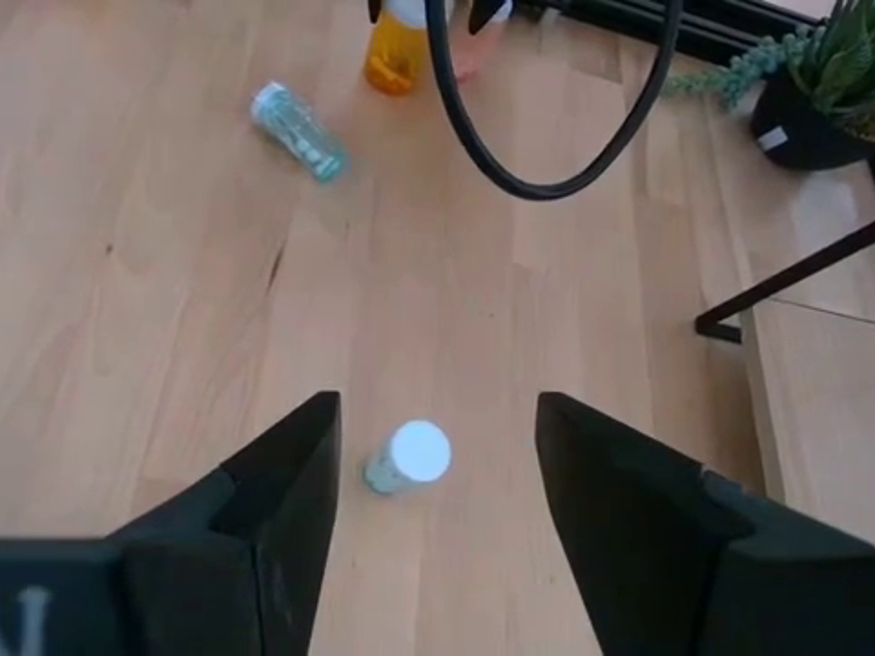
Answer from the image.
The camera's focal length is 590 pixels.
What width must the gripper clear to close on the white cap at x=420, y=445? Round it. Approx. 3 cm.
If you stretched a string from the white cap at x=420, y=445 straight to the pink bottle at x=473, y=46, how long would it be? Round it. Approx. 29 cm.
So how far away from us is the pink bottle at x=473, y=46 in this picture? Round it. Approx. 41 cm.
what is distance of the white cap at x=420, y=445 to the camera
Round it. Approx. 25 cm.
